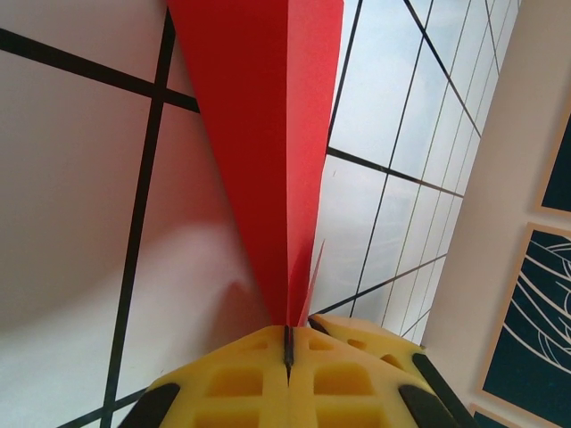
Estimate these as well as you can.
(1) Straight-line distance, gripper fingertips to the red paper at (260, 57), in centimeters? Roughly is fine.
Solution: 8 cm
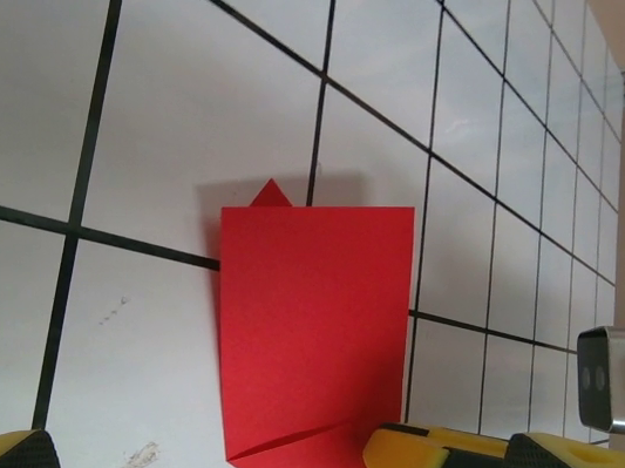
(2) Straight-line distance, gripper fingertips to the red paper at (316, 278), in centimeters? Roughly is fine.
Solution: 10 cm
